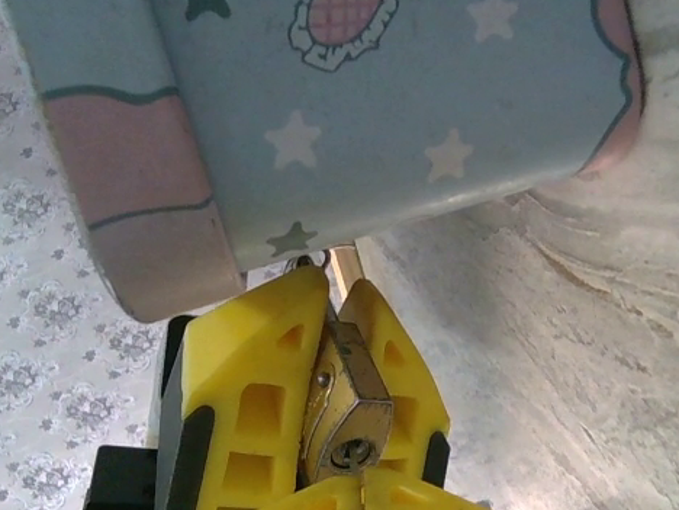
The z-distance from the camera to pixel x=319, y=342 is 122 mm.
The straight-line distance between the pastel tin located at x=369, y=85 and the padlock located at x=347, y=410 is 60 mm.
Seen from the camera, pixel x=554, y=163 lies at a depth of 78 mm.
